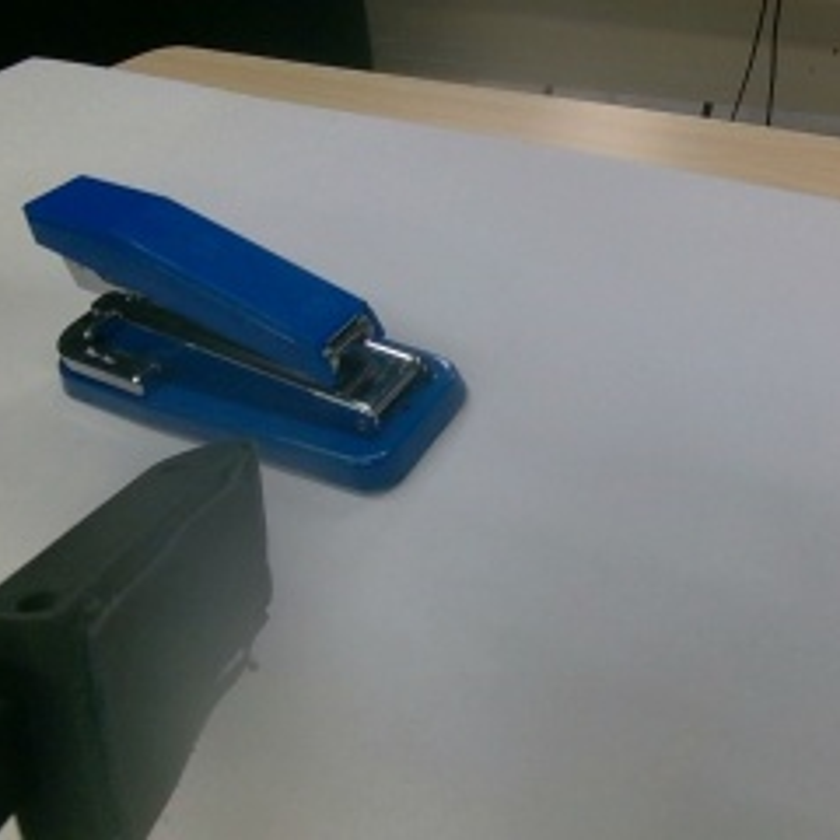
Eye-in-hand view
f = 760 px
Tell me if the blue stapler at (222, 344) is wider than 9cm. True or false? False.
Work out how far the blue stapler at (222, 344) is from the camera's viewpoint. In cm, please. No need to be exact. 22cm.
